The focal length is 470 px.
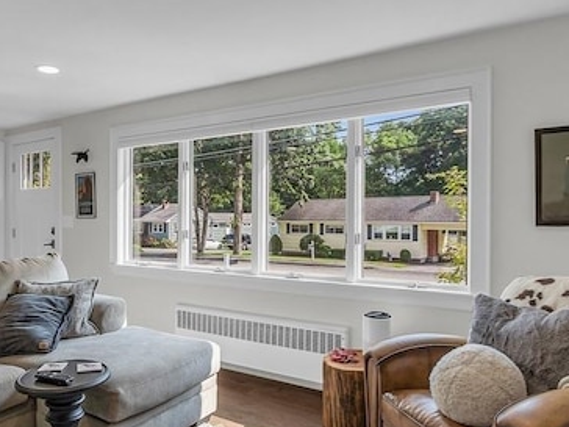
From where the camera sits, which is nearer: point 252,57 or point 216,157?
point 252,57

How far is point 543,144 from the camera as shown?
2.62m

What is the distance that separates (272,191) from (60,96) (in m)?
2.02

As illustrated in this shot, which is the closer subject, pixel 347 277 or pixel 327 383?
pixel 327 383

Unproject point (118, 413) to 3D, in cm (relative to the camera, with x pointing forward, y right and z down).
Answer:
(199, -73, 88)

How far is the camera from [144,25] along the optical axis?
253cm

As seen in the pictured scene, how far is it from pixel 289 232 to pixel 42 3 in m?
2.14

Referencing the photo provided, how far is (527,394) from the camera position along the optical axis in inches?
69.8

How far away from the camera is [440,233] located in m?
3.00

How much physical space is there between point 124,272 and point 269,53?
2.44 m

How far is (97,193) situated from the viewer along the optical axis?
14.6 feet

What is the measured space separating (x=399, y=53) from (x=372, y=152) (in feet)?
2.06

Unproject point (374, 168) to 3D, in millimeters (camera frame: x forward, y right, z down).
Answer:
(3216, 587, -299)

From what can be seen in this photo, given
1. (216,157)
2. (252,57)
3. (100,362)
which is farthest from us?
(216,157)

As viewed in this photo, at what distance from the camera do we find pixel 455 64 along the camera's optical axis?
2858mm

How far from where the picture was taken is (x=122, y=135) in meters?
4.27

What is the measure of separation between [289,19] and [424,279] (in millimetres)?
1735

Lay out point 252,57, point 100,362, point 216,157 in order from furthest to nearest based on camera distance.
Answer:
point 216,157, point 252,57, point 100,362

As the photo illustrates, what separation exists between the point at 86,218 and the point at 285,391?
2.64m

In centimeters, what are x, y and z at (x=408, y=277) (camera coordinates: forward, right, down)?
(308, 78, 41)

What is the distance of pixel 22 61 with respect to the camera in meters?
3.02

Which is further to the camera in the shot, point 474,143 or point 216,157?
point 216,157

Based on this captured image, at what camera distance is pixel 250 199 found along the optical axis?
3707mm
